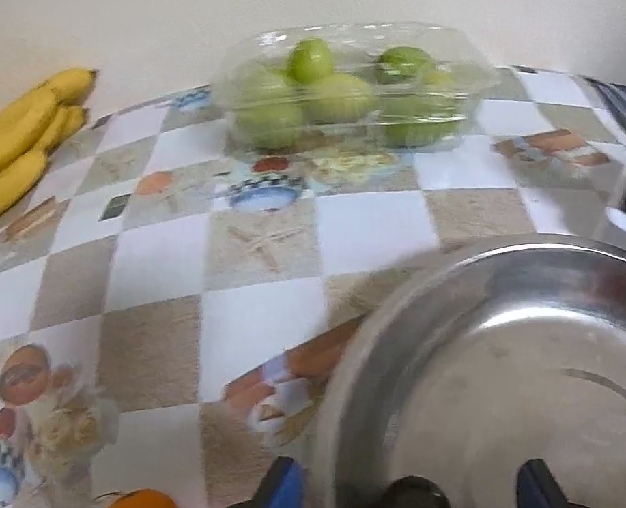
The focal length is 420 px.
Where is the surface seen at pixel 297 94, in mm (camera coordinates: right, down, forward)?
(-13, -99, 247)

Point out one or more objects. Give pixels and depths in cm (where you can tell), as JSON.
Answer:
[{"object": "bananas", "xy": [6, 146]}, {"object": "checked tablecloth", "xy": [160, 262], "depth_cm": 24.3}, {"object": "steel basin", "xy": [535, 256], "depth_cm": 18.2}]

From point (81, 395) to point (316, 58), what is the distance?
28.5 cm

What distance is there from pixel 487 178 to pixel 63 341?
287 mm

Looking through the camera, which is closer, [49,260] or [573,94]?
[49,260]

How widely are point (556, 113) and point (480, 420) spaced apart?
29.4cm

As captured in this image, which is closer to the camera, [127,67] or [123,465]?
[123,465]

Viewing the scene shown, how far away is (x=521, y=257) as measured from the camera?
0.598 ft

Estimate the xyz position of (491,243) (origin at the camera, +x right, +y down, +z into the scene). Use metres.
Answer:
(0.082, -0.007, 0.184)

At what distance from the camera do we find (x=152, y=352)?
206 mm

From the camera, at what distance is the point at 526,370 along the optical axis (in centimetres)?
17.4

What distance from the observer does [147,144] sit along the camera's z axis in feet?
1.10

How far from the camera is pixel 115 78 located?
0.37 metres

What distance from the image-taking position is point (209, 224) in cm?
25.7

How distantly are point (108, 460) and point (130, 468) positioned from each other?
0.049 ft

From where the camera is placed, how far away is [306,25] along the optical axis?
358 mm

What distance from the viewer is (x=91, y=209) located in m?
0.29
